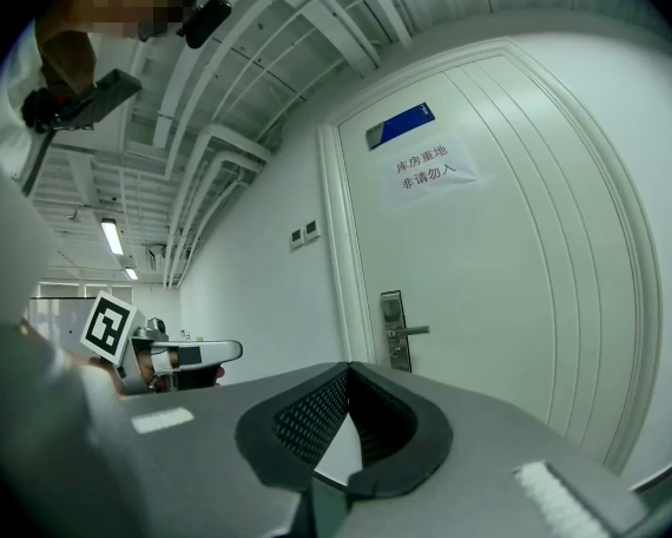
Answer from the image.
Question: In this image, is the white paper notice at <433, 168> over 40 inches away from the camera?
Answer: No.

Question: In this picture, how far from the camera is the blue plaque at <400, 125> in inches?
Answer: 21.9

Question: How far off is the spot at <388, 189> from whoever took this picture in inches?
Answer: 23.1

Question: Where along the depth axis is the spot at <244, 175>, counting from the camera in inches?
Answer: 49.8

Question: Give me the depth of the spot at <232, 214>. Give it in inches.
Answer: 59.1

Question: What's the camera's distance to the spot at <502, 289> in inches?
Answer: 13.8

Question: is the spot at <468, 159> closer than 7 inches to the camera
Answer: No.

